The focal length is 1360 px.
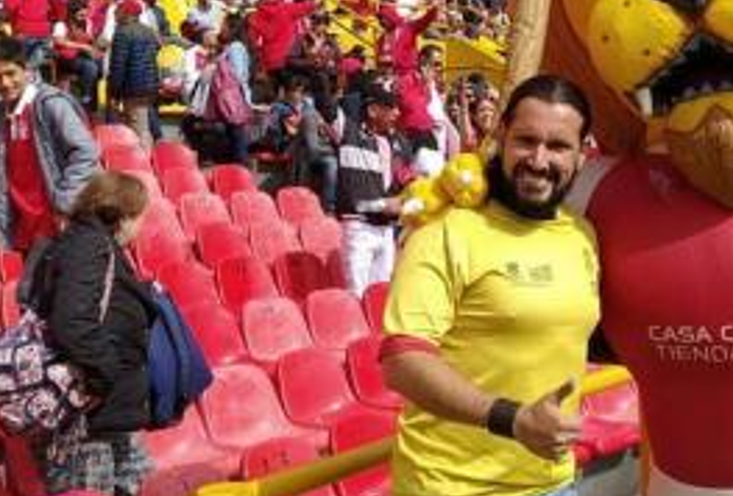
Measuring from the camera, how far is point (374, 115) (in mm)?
7793

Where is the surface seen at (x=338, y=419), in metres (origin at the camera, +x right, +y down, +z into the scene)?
(-0.09, 0.56, 4.57)

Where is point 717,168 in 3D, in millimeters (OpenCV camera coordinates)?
(607, -136, 2315)

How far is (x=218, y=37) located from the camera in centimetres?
989

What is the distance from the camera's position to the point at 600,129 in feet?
8.70

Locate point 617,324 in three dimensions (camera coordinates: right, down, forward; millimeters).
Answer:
(459, 140, 2477)

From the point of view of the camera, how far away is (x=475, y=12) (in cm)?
1589

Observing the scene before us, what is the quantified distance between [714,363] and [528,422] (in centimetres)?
48

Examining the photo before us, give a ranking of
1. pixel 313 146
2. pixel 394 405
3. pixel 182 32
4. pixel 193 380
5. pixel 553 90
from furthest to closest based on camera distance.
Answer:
pixel 182 32 → pixel 313 146 → pixel 394 405 → pixel 193 380 → pixel 553 90

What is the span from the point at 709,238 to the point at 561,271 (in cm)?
27

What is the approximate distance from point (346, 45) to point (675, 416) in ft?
39.0

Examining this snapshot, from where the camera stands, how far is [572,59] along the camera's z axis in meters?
2.70

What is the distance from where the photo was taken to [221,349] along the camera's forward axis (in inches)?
217

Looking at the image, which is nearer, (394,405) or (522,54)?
(522,54)

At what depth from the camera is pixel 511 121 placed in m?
2.36

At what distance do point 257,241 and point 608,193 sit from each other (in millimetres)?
4904

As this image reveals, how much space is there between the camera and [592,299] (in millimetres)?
2385

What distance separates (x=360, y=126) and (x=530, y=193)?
5.56 meters

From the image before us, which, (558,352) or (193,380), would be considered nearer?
(558,352)

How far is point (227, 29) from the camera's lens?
33.2 ft

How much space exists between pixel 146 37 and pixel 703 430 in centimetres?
663

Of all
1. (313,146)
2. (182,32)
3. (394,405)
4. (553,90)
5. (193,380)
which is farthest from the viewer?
(182,32)
